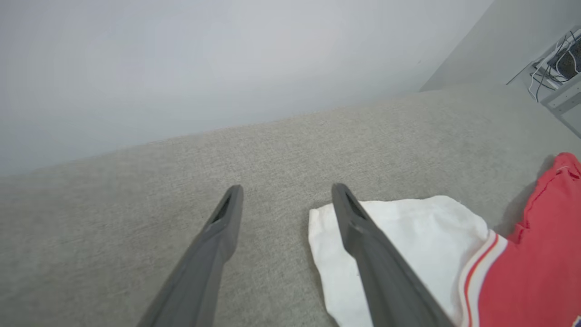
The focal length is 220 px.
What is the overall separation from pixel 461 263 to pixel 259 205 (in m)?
0.186

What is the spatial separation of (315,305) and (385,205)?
11.5cm

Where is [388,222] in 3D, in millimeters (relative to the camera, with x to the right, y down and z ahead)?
(92, 63, 209)

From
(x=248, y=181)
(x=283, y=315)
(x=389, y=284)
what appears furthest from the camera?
(x=248, y=181)

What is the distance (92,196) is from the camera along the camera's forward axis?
18.5 centimetres

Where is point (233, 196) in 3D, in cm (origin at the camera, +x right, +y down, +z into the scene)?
(-2.4, 1.7, 9.5)

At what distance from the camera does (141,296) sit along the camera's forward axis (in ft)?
0.474

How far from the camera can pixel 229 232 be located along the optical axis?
0.084 meters

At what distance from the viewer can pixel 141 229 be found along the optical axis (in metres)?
0.173

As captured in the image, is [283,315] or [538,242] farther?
[538,242]

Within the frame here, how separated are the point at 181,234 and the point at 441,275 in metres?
0.217

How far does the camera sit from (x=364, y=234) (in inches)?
2.95

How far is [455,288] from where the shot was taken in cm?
17.9

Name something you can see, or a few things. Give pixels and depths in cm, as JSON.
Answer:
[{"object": "garment", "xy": [408, 227], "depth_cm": 20.7}]

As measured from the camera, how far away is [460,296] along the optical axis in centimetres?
17.5

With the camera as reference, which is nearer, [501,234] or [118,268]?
[118,268]

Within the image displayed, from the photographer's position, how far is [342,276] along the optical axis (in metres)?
0.168

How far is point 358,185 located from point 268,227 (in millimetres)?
102
